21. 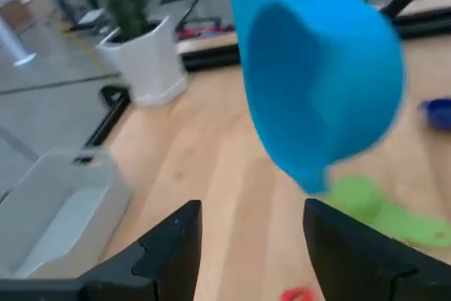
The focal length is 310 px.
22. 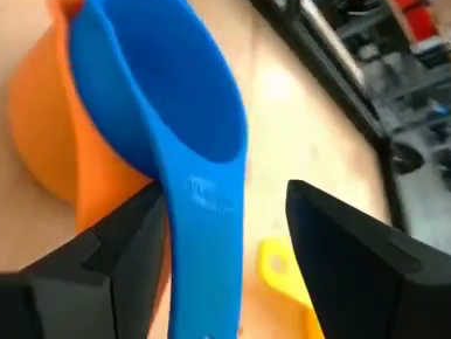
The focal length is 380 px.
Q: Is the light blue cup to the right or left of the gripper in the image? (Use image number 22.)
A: left
